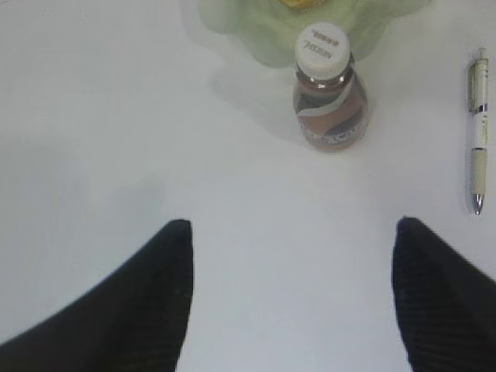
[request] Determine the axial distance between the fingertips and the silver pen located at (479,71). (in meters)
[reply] Something like 0.303 meters.
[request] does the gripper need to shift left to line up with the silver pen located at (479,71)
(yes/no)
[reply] no
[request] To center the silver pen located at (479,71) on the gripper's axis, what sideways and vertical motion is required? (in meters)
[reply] Move 0.168 meters right and 0.027 meters down.
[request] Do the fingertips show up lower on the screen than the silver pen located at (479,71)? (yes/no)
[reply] Yes.
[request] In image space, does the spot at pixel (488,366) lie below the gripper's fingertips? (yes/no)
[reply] Yes.
